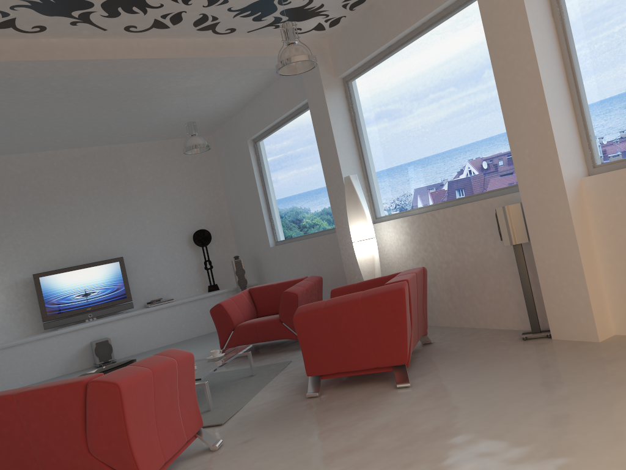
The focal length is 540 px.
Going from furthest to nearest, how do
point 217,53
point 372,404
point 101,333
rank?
point 101,333 > point 217,53 > point 372,404

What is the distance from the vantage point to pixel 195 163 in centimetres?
1004

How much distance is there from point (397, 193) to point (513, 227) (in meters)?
1.89

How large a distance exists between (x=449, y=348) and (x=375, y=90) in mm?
3001

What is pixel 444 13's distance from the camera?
5028 mm

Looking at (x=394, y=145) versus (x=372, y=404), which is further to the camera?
(x=394, y=145)

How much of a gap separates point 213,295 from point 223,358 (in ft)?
14.6

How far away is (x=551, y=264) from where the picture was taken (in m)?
4.18

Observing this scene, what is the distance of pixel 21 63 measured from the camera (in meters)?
4.93

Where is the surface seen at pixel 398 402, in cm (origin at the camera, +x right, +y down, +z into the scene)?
(57, 111, 359)

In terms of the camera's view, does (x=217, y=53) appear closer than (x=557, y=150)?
No

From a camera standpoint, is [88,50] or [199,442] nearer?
[199,442]

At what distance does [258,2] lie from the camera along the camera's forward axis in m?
5.19

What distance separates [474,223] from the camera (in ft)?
16.6

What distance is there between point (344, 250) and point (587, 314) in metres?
3.15

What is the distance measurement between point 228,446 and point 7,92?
483 cm

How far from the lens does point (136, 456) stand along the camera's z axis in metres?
2.76

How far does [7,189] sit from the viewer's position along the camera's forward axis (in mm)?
8499

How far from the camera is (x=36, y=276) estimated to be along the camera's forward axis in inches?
328

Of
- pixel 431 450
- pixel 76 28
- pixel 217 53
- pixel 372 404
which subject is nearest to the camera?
pixel 431 450

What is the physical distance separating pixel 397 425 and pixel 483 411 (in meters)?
0.50

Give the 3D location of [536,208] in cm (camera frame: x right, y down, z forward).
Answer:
(174, -21, 421)

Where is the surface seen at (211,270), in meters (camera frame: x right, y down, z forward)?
(-1.82, 0.64, 9.70)
